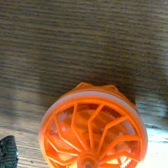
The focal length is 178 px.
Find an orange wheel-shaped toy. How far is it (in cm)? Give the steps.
Position in the image: (92, 131)
Edge pixels: (40, 131), (145, 131)
Size in the image = 145 - 40 = 105 px
Physical size: about 4.9 cm
Distance = focal length * physical size / size in the image = 178 * 4.9 / 105 = 8.3 cm
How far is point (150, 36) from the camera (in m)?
0.089
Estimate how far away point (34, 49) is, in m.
0.097
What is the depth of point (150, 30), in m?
0.089
